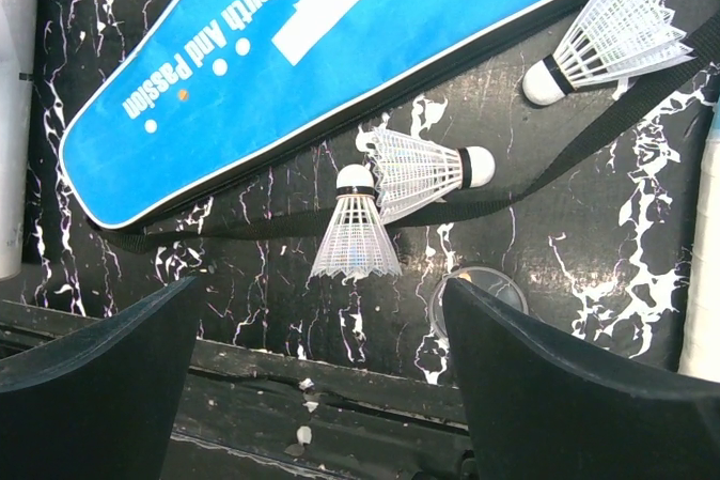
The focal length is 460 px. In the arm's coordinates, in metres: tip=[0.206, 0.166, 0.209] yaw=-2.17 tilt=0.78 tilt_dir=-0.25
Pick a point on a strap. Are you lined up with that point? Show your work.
Strap: pixel (710, 41)
Spot straight below the gripper: (411, 218)
Gap right in the picture ≈ 0.169 m
Gap up in the picture ≈ 0.111 m
Picture right, in the arm's axes = (cos(yaw), sin(yaw)) = (cos(-2.17), sin(-2.17)) = (-0.564, -0.826)
Picture up, in the arm's axes = (-sin(yaw), cos(yaw)) = (0.826, -0.564)
Move = gap right × picture right + gap up × picture up = 0.169 × (-0.564, -0.826) + 0.111 × (0.826, -0.564) = (-0.004, -0.202) m
Goal = tip + move = (0.206, 0.166) + (-0.004, -0.202) = (0.202, -0.036) m
Length of the move = √((-0.004)² + (-0.202)²) = 0.202 m
Lined up (within 0.02 m)? 0.202 ≥ 0.02, so no
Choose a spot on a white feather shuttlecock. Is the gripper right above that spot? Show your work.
White feather shuttlecock: pixel (620, 44)
Spot straight below the gripper: (411, 218)
Gap right in the picture ≈ 0.113 m
Gap up in the picture ≈ 0.103 m
Picture right, in the arm's axes = (cos(yaw), sin(yaw)) = (cos(-2.17), sin(-2.17)) = (-0.564, -0.826)
Picture up, in the arm's axes = (-sin(yaw), cos(yaw)) = (0.826, -0.564)
Move = gap right × picture right + gap up × picture up = 0.113 × (-0.564, -0.826) + 0.103 × (0.826, -0.564) = (0.021, -0.151) m
Goal = tip + move = (0.206, 0.166) + (0.021, -0.151) = (0.227, 0.015) m
Length of the move = √(0.021² + (-0.151)²) = 0.152 m
Lined up (within 0.02 m)? 0.152 ≥ 0.02, so no
